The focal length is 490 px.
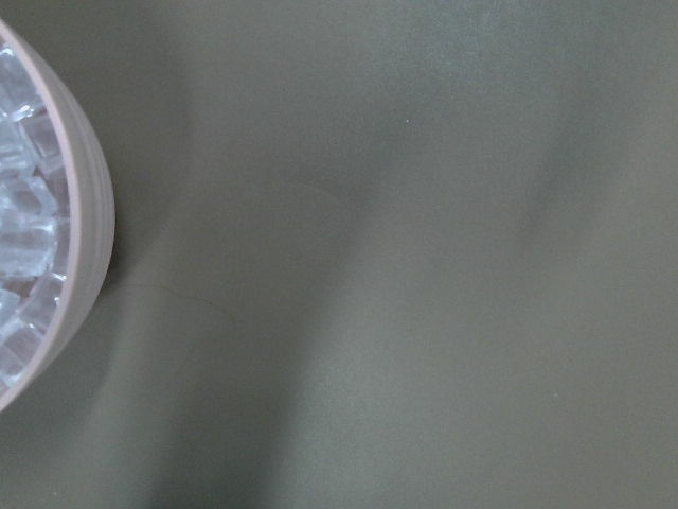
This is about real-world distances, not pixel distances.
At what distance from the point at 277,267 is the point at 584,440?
202mm

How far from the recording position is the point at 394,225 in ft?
0.897

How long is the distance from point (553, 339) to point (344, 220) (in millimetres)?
135

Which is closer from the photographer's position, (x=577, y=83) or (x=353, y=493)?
(x=577, y=83)

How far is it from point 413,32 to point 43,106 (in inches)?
7.21

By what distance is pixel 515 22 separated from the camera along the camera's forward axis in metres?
0.263

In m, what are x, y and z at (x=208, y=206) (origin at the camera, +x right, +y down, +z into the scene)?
(-0.074, -0.026, 0.275)

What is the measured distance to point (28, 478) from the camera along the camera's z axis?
0.958 ft

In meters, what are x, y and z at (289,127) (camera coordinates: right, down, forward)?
(-0.028, -0.069, 0.271)

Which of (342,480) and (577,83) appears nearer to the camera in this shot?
(577,83)

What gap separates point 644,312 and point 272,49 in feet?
0.828

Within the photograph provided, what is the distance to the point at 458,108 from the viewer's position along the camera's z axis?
0.267 meters

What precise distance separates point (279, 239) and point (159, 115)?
95 millimetres

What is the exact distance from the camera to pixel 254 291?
279 millimetres

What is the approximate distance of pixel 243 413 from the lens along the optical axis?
28.5cm

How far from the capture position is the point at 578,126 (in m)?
0.266

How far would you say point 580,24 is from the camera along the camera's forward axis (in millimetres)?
262

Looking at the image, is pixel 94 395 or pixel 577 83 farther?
pixel 94 395

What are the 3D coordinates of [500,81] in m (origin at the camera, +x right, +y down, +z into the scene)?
(0.087, -0.093, 0.265)

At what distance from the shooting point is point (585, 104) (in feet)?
0.869

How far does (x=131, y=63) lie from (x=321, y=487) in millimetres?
264
